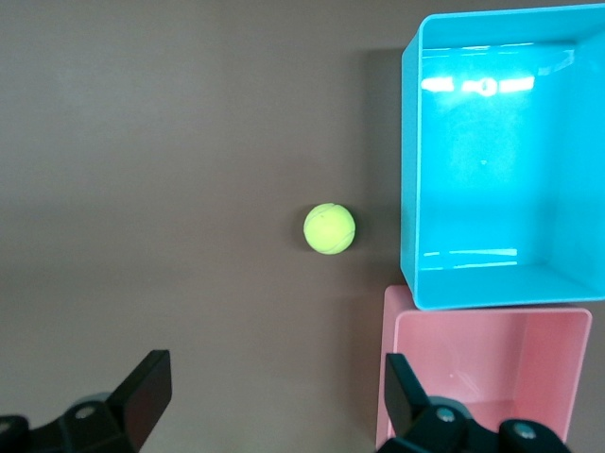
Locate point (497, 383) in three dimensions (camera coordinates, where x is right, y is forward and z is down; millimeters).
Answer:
(308, 578, 249)

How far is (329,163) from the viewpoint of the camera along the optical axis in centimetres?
48.9

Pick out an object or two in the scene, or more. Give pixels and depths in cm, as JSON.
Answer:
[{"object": "ball", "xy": [329, 228], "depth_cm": 44.5}, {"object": "blue bin", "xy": [492, 170], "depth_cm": 49.6}]

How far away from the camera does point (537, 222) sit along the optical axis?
51.4cm

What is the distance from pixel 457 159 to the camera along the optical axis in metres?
0.491

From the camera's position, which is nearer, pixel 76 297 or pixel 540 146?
pixel 540 146

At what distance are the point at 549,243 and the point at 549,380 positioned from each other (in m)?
0.195

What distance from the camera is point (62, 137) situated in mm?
475

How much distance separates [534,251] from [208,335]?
0.494m

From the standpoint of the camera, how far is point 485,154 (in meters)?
0.490

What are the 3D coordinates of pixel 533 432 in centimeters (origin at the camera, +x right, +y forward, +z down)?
(5.9, 9.4, 5.3)

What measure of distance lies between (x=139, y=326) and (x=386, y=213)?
1.305ft

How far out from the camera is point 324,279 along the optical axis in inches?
20.85

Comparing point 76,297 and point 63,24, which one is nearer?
point 63,24

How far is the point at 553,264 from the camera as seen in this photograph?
51.8cm

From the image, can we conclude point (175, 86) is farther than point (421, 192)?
No

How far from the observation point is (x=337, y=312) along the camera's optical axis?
0.543 m

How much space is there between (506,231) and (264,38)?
419 millimetres
